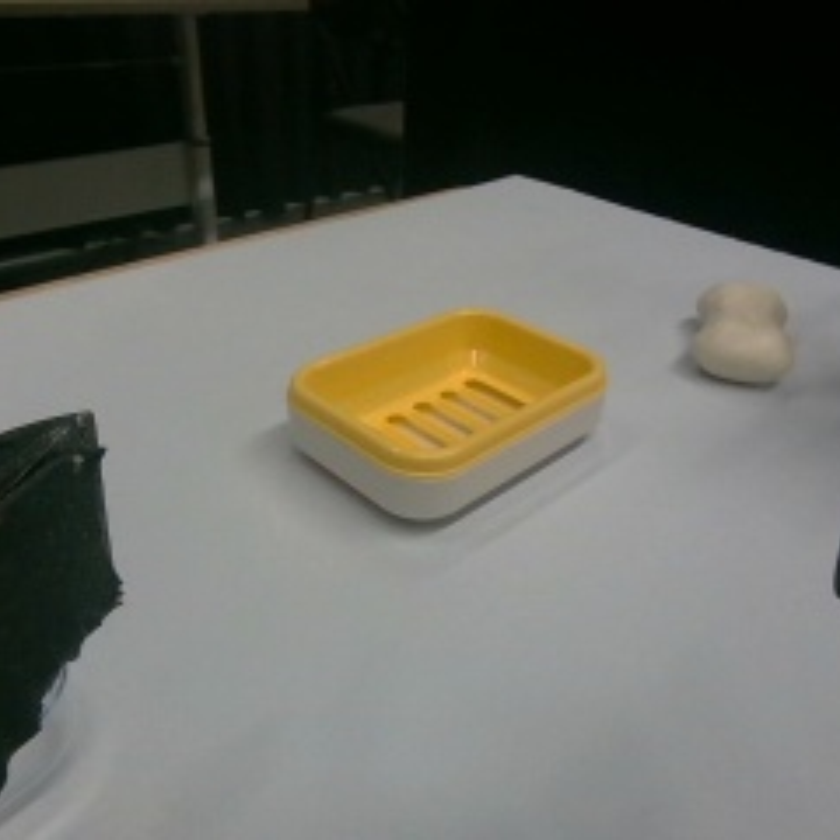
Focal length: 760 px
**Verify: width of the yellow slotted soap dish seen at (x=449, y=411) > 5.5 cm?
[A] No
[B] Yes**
B

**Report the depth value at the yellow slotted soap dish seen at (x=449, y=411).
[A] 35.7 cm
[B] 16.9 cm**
A

